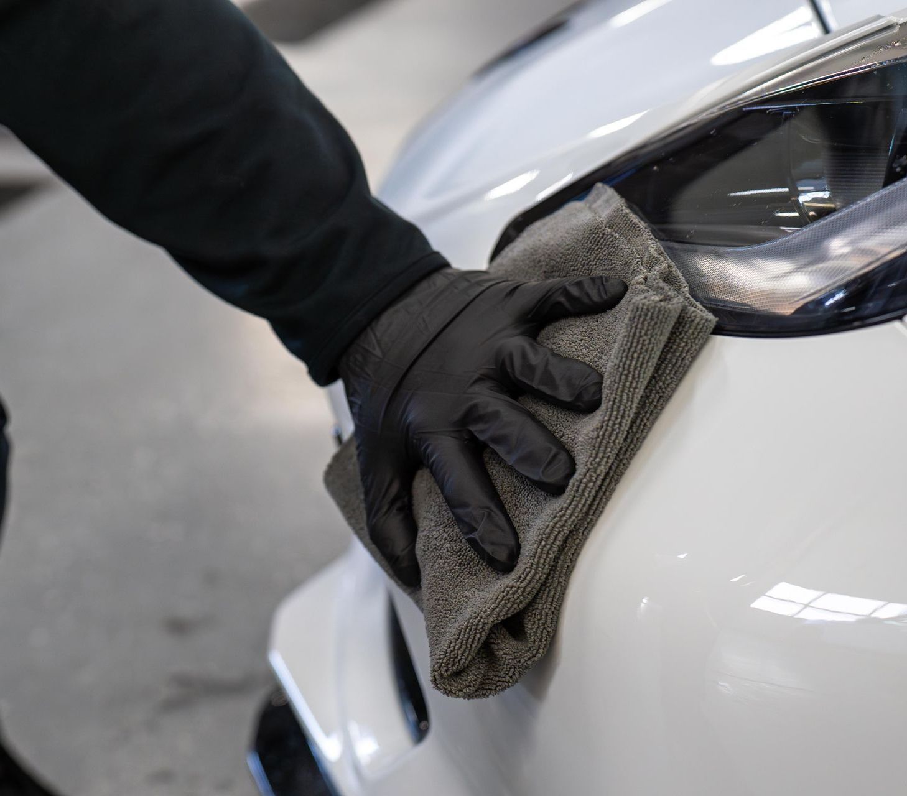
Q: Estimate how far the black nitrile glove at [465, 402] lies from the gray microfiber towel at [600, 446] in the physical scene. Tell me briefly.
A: Roughly 10.4 cm in a straight line.
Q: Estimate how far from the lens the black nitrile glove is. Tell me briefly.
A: 69.9 cm or so.
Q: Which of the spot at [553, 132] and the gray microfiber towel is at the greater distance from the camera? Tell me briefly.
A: That would be the spot at [553, 132].
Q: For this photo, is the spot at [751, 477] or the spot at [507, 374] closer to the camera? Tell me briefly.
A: The nearer one is the spot at [751, 477].
